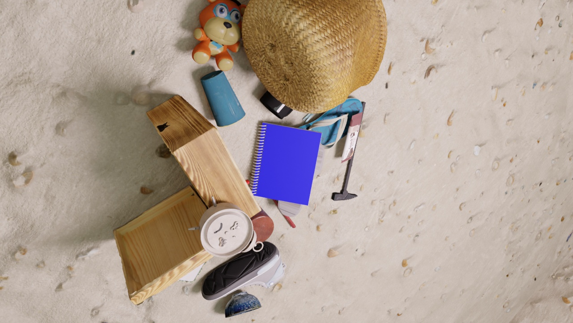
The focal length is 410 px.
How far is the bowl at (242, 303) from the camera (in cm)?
127.1
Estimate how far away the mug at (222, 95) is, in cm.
100.0
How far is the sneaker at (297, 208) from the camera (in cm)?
119.1
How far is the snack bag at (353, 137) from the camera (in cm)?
123.2
